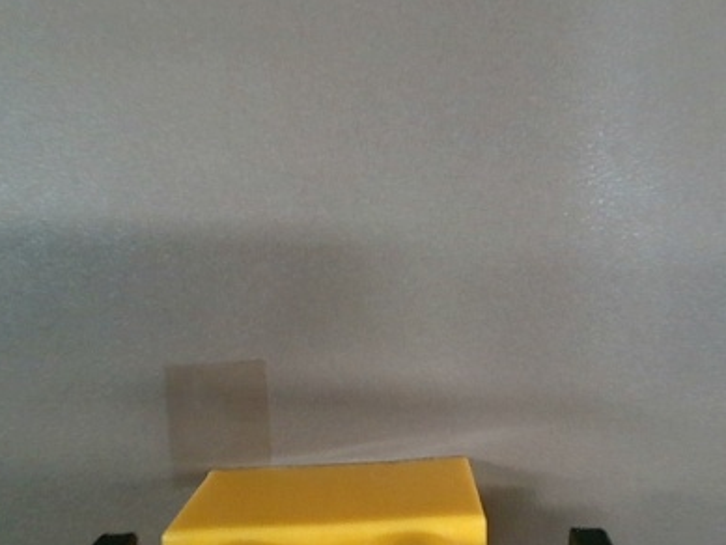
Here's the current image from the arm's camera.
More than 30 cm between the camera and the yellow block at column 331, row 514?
no
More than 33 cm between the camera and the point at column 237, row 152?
no
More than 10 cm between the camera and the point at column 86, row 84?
yes
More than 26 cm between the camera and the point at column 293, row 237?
no
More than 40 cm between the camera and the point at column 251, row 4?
no
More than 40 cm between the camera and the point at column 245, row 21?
no
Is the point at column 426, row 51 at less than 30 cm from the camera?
yes
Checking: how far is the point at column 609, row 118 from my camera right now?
around 17.1 cm
